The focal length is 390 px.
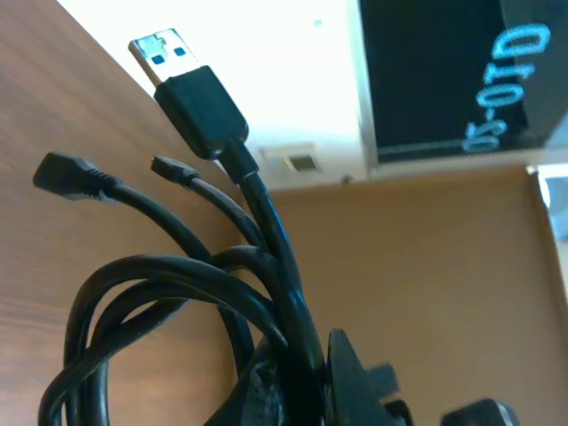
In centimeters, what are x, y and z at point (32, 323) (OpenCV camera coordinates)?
(-28.9, 12.8, 46.3)

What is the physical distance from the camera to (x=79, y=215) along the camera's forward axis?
1.784ft

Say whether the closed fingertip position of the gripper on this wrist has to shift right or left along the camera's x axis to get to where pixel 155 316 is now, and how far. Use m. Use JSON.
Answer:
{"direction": "left", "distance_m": 0.042}

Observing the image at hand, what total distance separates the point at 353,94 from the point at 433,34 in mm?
167

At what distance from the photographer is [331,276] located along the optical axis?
1.00 m

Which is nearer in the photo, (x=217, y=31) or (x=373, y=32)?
(x=217, y=31)

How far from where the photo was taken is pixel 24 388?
0.45m

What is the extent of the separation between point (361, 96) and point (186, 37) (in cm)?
33.9

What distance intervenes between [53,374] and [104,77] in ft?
1.40

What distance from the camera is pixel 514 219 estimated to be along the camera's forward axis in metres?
0.93

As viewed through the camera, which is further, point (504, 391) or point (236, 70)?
point (504, 391)

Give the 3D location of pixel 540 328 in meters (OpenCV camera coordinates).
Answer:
(0.591, 0.266, 0.836)

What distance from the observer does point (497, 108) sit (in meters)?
0.82

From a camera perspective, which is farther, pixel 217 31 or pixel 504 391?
pixel 504 391

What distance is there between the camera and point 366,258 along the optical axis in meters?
1.00

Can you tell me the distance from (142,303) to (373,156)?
95.9 centimetres

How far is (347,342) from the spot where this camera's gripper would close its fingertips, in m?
0.01

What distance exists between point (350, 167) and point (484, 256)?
402 millimetres

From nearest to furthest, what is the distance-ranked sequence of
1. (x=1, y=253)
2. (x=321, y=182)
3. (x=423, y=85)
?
1. (x=1, y=253)
2. (x=423, y=85)
3. (x=321, y=182)

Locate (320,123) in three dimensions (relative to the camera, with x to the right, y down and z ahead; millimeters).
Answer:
(77, -187, 800)

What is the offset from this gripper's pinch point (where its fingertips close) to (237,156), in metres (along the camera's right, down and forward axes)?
(-0.018, -0.048, 0.006)

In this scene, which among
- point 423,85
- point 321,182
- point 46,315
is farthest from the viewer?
point 321,182

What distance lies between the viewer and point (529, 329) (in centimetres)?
84.1

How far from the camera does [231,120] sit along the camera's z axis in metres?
0.10

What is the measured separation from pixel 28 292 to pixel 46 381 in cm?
10.9

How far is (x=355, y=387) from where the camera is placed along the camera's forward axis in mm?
64

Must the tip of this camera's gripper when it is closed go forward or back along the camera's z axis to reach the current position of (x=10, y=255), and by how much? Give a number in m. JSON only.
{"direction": "forward", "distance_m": 0.349}
